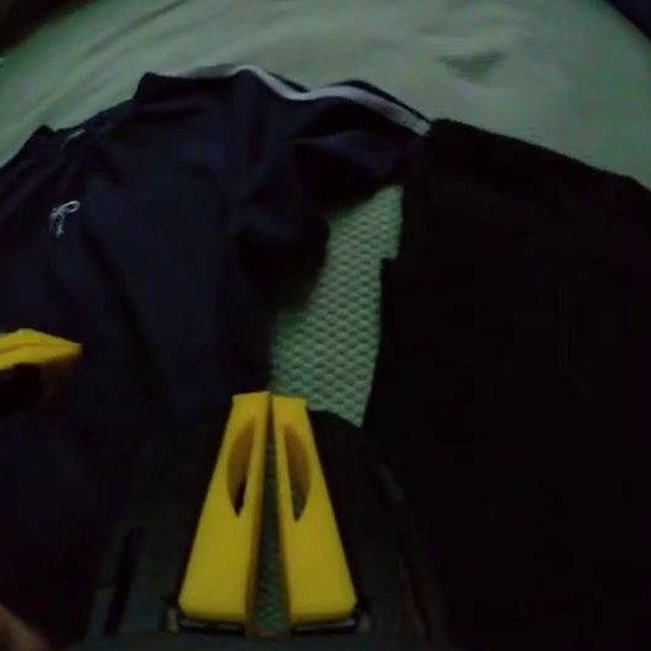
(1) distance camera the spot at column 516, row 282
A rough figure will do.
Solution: 8 inches
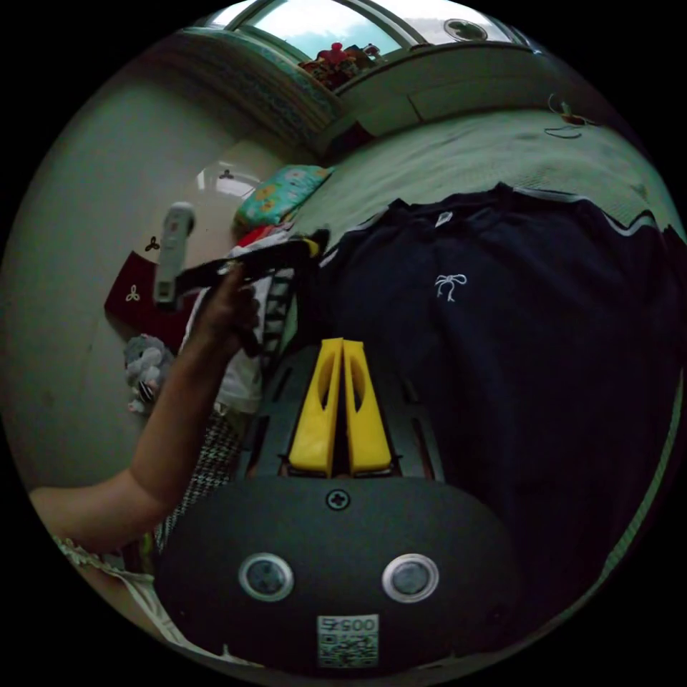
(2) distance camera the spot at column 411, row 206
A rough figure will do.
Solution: 12 inches
